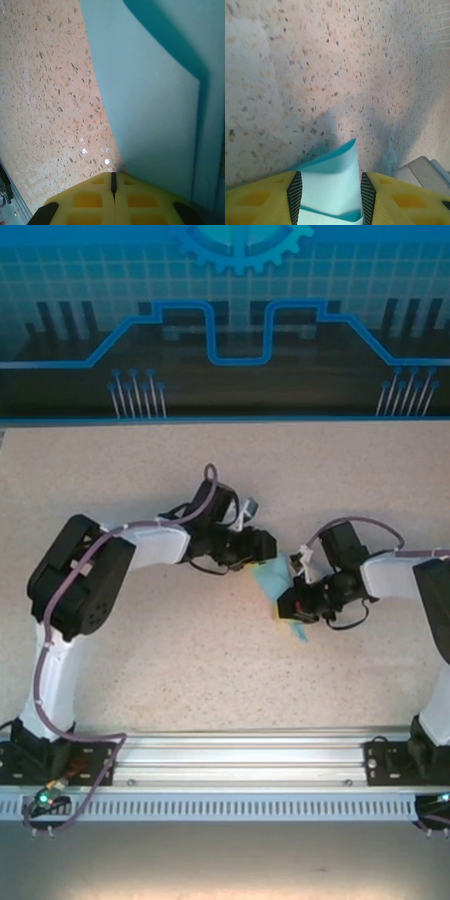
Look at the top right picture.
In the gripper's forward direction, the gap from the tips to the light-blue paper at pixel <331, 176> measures 15 millimeters.
